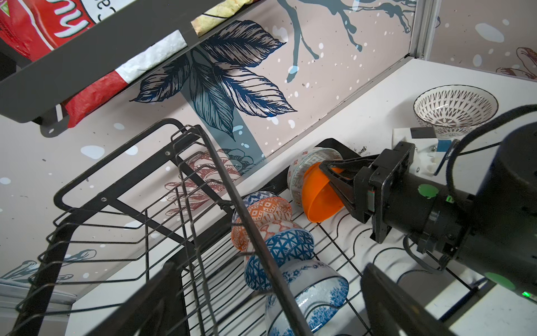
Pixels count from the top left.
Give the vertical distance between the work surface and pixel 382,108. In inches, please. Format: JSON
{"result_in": 0.0}
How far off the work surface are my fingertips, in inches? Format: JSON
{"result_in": 10.2}
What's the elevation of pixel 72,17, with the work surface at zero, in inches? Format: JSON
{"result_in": 15.1}
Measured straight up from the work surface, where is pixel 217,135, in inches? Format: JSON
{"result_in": 4.7}
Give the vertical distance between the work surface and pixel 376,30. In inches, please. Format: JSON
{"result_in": 4.3}
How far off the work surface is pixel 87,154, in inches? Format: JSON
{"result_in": 9.5}
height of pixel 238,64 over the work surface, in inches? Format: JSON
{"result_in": 8.8}
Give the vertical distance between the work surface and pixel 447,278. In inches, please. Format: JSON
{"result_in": 0.0}
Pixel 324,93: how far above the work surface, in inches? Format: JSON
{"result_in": 1.6}
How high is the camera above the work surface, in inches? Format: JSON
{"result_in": 14.0}
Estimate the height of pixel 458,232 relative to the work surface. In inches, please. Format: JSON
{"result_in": 6.5}
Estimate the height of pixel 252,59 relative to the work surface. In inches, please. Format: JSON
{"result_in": 8.5}
